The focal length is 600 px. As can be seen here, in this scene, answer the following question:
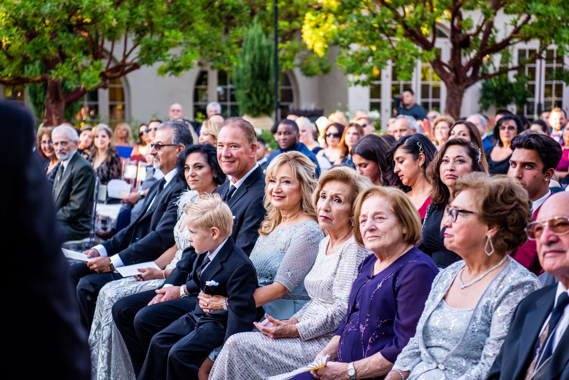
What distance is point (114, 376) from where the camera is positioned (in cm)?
455

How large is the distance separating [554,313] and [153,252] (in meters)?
3.53

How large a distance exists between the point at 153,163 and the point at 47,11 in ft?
12.0

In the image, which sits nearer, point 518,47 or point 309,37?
point 309,37

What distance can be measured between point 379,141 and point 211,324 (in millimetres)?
2186

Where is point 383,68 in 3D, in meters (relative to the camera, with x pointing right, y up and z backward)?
(1.81, 2.21, -10.89)

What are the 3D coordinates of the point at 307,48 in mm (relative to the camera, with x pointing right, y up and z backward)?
(705, 4360, -18422)

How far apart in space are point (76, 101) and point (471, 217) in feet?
52.2

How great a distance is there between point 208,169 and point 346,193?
1.75 m

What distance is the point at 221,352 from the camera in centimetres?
343

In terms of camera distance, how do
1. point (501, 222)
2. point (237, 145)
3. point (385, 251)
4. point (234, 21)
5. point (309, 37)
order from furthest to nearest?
point (234, 21), point (309, 37), point (237, 145), point (385, 251), point (501, 222)

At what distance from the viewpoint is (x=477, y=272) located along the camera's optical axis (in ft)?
8.56

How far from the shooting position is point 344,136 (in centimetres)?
808

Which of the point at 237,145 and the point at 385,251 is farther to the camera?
the point at 237,145

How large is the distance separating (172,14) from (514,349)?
1003 centimetres

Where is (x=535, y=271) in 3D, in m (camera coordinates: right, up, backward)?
(1.35, -0.44, -3.22)

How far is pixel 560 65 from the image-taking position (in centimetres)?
1864

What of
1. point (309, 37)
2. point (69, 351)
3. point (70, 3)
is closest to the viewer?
point (69, 351)

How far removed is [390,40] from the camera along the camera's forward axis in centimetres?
1095

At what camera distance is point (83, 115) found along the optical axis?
18812 mm

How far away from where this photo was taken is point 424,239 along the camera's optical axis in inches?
150

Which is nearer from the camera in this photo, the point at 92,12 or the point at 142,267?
the point at 142,267

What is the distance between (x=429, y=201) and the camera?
4.22 m
